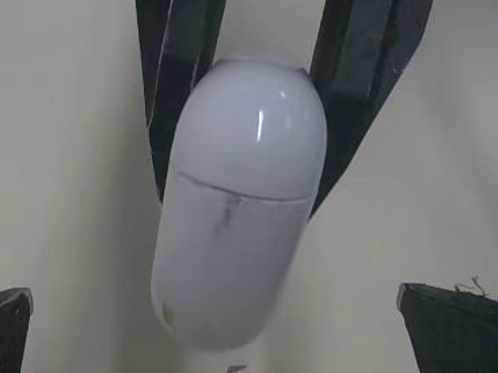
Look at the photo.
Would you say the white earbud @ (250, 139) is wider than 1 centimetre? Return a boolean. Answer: True
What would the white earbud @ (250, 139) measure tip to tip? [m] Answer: My estimate is 0.049 metres.
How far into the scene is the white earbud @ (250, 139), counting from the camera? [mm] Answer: Around 75 millimetres.
